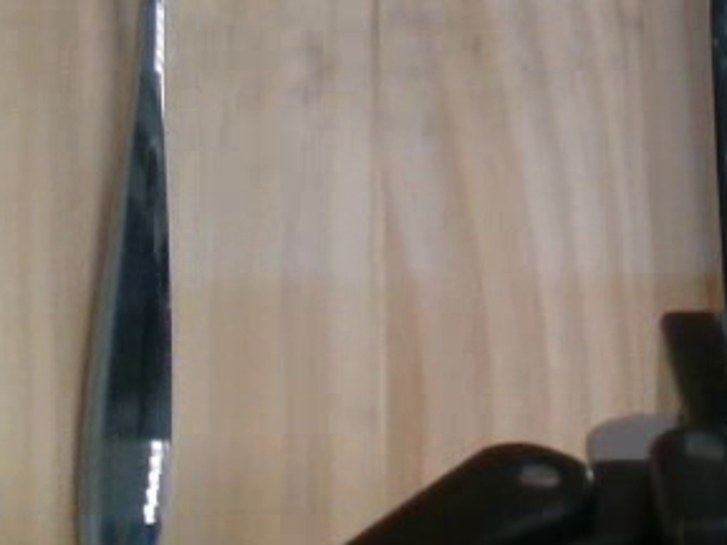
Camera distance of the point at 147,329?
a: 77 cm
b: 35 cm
b: 35 cm
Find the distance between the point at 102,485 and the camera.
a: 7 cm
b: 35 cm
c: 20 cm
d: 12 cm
b: 35 cm
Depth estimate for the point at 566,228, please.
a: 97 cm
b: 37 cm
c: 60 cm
b: 37 cm
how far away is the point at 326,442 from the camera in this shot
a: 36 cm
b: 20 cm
a: 36 cm
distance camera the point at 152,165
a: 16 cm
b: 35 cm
b: 35 cm
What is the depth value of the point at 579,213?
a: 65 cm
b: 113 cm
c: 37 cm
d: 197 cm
c: 37 cm
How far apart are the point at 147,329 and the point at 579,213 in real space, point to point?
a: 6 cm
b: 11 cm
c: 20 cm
b: 11 cm
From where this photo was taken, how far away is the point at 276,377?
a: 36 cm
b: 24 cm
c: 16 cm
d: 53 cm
a: 36 cm
